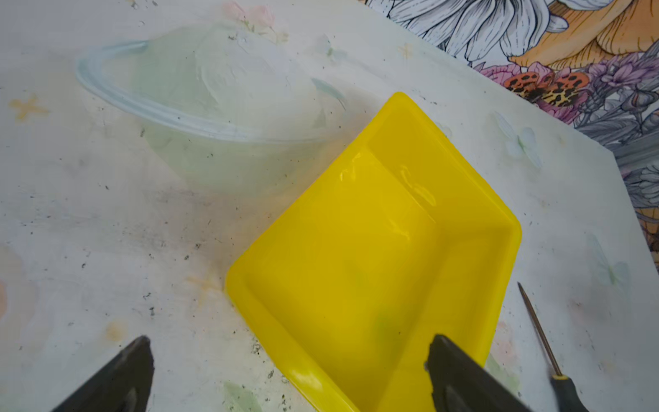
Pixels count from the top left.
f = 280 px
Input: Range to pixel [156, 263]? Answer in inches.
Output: Maybe 7.6 inches.
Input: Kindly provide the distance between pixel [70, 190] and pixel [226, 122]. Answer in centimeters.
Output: I'd say 13.2 centimeters.
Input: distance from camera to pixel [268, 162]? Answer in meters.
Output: It's 0.263 meters away.
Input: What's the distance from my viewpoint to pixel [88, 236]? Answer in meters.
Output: Approximately 0.177 meters.
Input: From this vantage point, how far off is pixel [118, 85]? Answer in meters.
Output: 0.220 meters, roughly.
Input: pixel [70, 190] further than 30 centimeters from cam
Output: No.
